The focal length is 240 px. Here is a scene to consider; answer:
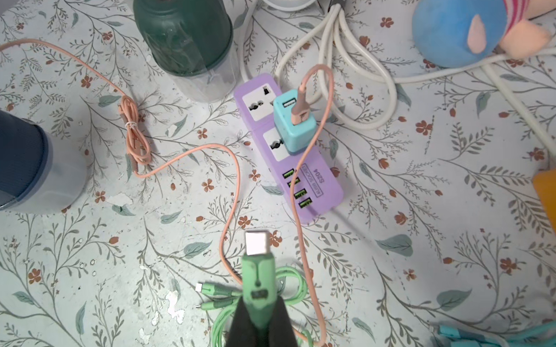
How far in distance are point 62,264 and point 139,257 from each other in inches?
3.60

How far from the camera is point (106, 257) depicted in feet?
0.82

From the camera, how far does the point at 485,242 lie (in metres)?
0.24

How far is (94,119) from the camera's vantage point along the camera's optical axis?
0.988 feet

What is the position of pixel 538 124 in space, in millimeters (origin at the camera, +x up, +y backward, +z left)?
(46, -263, -264)

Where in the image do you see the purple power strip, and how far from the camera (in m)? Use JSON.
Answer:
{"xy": [282, 153], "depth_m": 0.244}

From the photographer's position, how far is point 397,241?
0.24 metres

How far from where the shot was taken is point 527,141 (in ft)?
0.88

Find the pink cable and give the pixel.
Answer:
(238, 187)

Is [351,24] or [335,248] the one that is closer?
[335,248]

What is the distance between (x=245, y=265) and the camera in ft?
0.25

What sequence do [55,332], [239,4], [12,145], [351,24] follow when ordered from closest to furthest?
[12,145]
[55,332]
[351,24]
[239,4]

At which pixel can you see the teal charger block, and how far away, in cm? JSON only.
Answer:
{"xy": [292, 129], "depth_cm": 20.0}

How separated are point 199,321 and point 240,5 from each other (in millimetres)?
382

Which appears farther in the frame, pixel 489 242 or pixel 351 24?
pixel 351 24

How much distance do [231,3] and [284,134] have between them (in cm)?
24.8

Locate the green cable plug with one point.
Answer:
(257, 279)

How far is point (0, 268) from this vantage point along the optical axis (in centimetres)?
25.1

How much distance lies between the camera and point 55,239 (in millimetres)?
258

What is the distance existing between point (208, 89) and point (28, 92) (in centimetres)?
28.7

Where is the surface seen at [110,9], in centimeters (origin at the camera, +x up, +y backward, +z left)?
(24.1, -35.6, 26.3)
